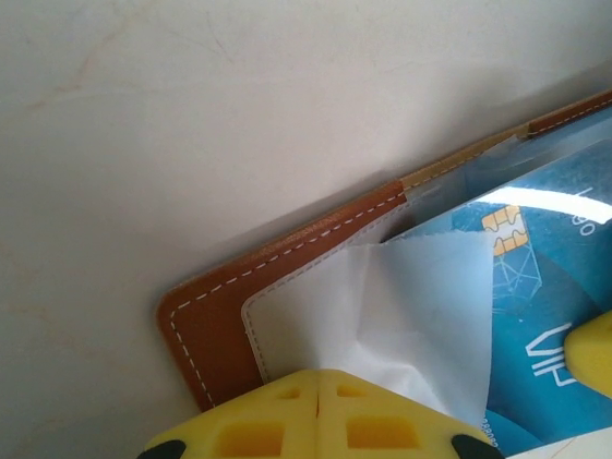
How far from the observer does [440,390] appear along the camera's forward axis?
0.350 feet

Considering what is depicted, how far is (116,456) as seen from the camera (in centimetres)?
7.9

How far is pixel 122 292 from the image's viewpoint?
0.242 feet

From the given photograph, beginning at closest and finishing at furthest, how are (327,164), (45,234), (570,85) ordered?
(45,234) < (327,164) < (570,85)

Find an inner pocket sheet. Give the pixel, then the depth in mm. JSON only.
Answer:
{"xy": [398, 299], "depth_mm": 97}

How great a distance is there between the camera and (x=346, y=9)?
0.08 meters

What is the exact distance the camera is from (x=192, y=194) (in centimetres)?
7.6

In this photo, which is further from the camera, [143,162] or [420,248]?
[420,248]

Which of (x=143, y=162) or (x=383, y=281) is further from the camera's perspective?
(x=383, y=281)

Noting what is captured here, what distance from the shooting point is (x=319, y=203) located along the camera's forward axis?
3.55 inches

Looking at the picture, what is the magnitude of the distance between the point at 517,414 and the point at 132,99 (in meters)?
0.12

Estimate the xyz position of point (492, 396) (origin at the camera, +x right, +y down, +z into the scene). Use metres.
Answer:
(0.049, 0.044, 0.111)

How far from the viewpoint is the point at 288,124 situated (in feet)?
0.27

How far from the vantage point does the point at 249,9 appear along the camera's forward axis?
0.246ft

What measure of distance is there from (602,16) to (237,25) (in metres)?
0.12

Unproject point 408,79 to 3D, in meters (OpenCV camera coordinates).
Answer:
(0.023, -0.034, 0.095)

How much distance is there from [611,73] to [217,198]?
0.444 feet

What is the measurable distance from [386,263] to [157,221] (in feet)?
0.16
